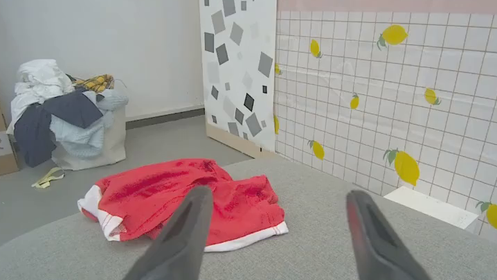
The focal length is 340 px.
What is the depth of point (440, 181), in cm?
92.5
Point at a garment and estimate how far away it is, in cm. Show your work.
Position in the image: (34, 141)
Edge pixels: (29, 106), (38, 163)
Size in pixels = √((38 - 29)² + (163 - 106)²) = 58 px
Physical size ≈ 22.4 cm
Depth = focal length × physical size / size in pixels = 340 × 22.4 / 58 = 131.3 cm
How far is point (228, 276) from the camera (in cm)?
34.2
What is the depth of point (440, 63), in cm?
84.7
